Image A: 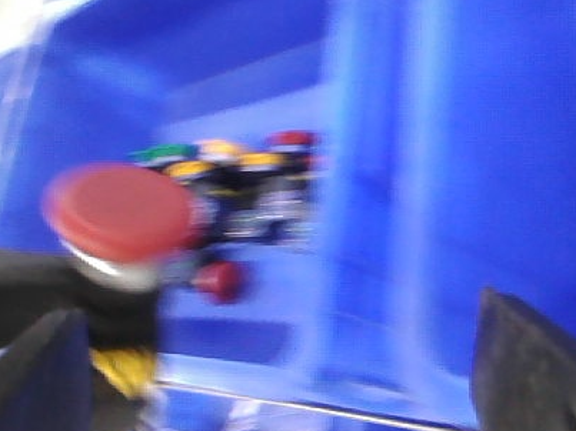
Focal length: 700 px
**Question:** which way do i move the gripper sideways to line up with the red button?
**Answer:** Left.

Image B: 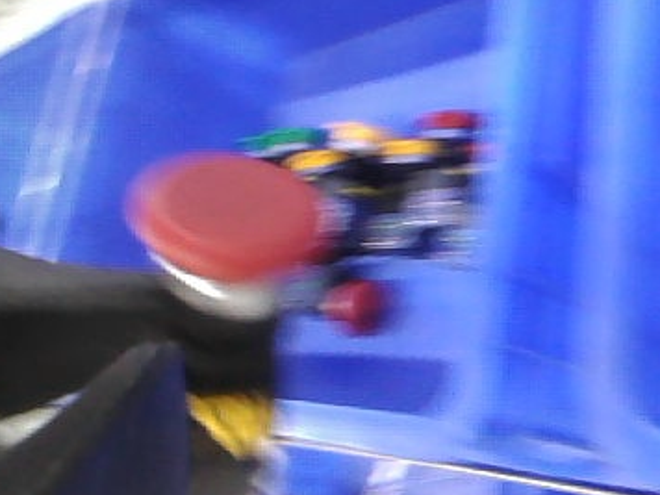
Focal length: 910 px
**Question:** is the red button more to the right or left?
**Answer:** Left.

